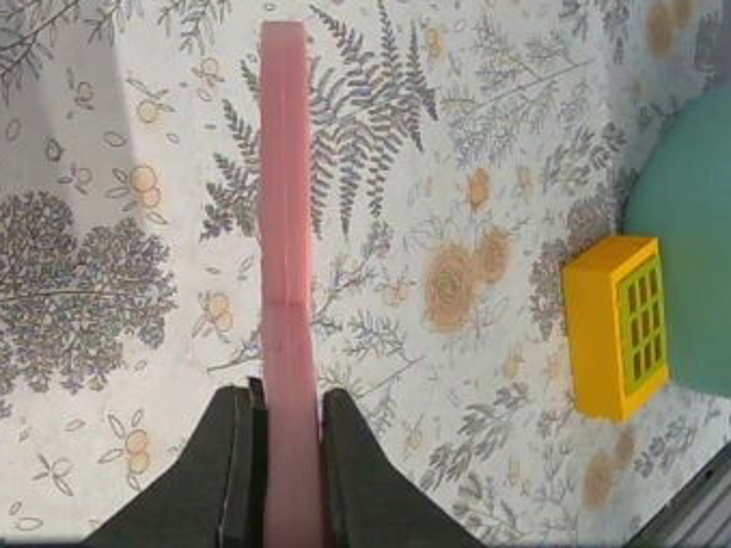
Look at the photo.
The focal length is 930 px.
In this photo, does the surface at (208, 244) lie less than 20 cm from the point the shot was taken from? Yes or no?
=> No
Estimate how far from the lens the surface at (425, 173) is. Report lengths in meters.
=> ~0.454 m
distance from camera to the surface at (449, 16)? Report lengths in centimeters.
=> ~46.1 cm
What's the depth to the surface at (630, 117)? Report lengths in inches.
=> ~24.3 in
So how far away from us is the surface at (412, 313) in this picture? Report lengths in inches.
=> ~18.0 in
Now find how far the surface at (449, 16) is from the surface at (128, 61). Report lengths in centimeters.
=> ~19.4 cm
